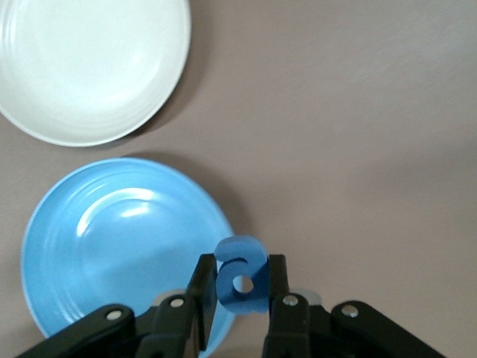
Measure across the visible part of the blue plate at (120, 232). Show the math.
Physical size ≈ 19.5 cm
Edge pixels: (24, 292), (199, 187)
Size in the image = √((199 − 24)² + (292 − 187)²) = 204 px
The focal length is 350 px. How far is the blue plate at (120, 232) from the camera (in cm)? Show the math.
Distance from the camera = focal length × physical size / size in the image = 350 × 19.5 / 204 = 33.5 cm
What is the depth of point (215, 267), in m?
0.151
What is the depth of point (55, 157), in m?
0.338
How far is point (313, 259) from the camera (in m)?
0.319
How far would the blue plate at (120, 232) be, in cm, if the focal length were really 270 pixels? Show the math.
Distance from the camera = focal length × physical size / size in the image = 270 × 19.5 / 204 = 25.8 cm
